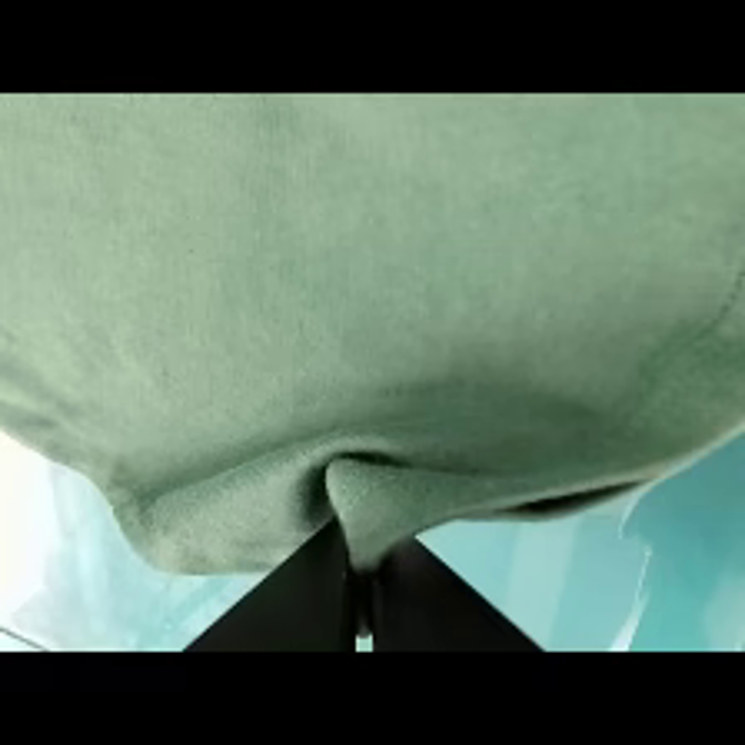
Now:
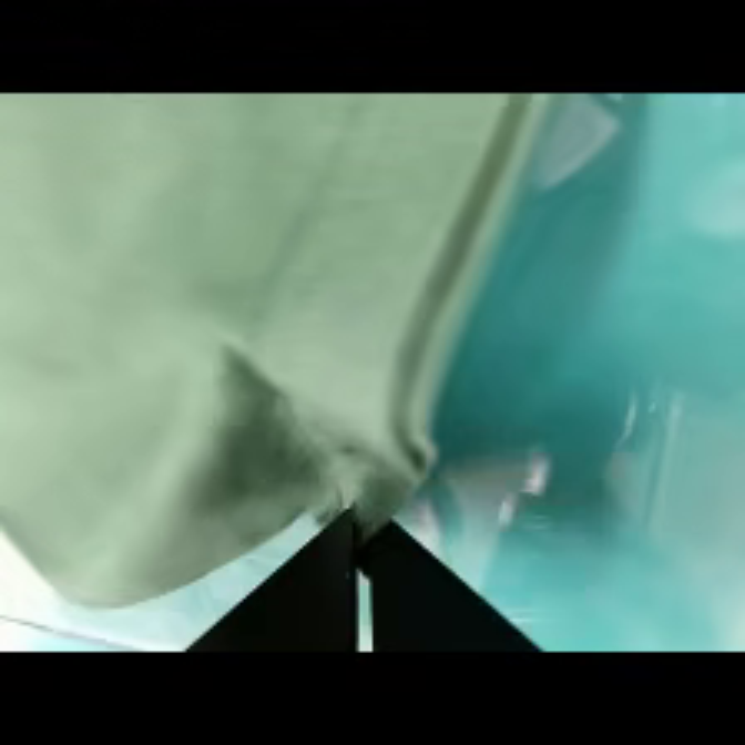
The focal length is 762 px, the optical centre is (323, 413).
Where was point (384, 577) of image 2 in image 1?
on the gripper
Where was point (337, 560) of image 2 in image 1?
on the gripper
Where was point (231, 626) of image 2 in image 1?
on the gripper
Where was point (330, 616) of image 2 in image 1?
on the gripper
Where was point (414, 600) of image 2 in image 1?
on the gripper
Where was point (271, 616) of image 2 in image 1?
on the gripper
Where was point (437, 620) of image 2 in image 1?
on the gripper
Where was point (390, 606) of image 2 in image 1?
on the gripper
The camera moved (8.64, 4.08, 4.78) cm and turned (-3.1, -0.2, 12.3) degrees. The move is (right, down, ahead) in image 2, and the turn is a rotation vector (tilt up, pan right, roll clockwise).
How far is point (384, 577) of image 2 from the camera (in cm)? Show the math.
In image 1: it moves with the camera, so can't triangulate
Depth ≈ 13.7 cm
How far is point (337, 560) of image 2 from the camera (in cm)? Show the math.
In image 1: it moves with the camera, so can't triangulate
Depth ≈ 13.6 cm
